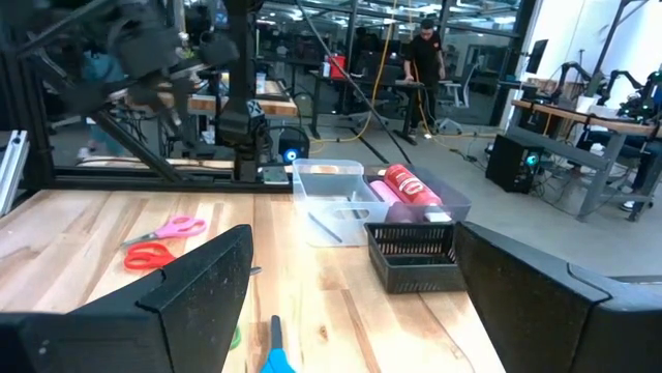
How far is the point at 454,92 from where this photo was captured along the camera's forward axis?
488.1 cm

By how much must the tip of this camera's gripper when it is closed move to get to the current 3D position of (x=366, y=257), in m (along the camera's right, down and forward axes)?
(0.047, 0.091, 0.410)

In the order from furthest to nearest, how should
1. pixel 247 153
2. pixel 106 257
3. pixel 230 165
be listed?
pixel 230 165 → pixel 247 153 → pixel 106 257

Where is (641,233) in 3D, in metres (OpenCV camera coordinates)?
(2.649, 0.408, 2.845)

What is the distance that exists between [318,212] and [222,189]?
25.6 centimetres

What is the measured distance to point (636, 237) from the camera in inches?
109.09

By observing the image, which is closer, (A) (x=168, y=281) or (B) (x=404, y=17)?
(A) (x=168, y=281)

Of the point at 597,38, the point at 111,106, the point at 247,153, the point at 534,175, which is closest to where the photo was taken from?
the point at 111,106

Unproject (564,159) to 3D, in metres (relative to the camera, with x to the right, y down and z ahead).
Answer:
(2.275, -0.256, 3.253)

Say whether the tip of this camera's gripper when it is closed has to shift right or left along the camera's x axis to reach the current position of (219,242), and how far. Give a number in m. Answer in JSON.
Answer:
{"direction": "left", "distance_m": 0.040}

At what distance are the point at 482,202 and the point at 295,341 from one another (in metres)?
3.101

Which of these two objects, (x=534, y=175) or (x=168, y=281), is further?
(x=534, y=175)

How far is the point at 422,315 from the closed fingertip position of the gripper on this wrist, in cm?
35.4

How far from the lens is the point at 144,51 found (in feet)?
1.074

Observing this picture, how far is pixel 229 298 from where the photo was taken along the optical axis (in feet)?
0.292

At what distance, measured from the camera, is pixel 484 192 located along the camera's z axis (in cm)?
336.6

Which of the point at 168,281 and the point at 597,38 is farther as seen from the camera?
the point at 597,38

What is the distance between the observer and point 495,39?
471.5cm

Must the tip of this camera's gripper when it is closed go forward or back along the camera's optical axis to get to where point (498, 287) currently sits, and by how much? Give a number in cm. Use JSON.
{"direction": "back", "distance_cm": 1.8}

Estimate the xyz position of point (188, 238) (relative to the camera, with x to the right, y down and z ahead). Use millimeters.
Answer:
(-212, 80, 511)

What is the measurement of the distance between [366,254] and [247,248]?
0.443 meters

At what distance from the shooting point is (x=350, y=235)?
53.3 cm

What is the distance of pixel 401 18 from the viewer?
4.268 metres

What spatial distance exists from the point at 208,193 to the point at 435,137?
4.915m

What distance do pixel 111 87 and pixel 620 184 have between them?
425.5cm

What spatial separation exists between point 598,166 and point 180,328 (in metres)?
3.668

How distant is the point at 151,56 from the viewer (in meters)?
0.332
